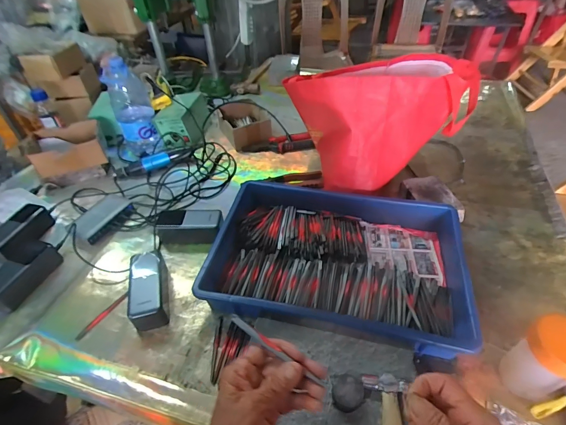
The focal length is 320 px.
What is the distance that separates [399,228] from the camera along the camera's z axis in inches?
26.43

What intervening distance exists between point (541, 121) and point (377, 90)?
6.187 ft

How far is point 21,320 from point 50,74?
2.336ft

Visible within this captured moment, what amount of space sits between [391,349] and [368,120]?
392mm

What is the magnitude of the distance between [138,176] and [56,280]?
328mm

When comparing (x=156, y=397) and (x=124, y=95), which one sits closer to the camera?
(x=156, y=397)

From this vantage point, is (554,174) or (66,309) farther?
(554,174)

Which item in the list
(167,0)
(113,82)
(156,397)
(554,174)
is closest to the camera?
(156,397)

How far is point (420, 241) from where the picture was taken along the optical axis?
2.107 feet

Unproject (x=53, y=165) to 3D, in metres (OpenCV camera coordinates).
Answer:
(-0.522, -0.106, 0.734)

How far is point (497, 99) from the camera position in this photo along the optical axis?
1034 millimetres

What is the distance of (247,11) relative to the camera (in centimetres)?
137.5

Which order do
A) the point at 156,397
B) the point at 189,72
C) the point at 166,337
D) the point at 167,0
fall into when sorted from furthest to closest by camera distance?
the point at 189,72
the point at 167,0
the point at 166,337
the point at 156,397

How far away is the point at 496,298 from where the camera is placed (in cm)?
56.4

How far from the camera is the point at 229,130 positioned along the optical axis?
873 mm

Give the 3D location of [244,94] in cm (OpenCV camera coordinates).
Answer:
(-13.4, -40.9, 111.8)

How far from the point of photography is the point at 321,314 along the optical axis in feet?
1.628

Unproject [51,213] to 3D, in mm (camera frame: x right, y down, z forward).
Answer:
(-507, 2, 705)

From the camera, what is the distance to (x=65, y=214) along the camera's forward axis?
0.733 meters

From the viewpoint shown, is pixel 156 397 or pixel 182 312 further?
pixel 182 312

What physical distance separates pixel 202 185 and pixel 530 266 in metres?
0.697

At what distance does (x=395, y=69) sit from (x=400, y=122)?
0.460ft

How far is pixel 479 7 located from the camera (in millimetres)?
1734
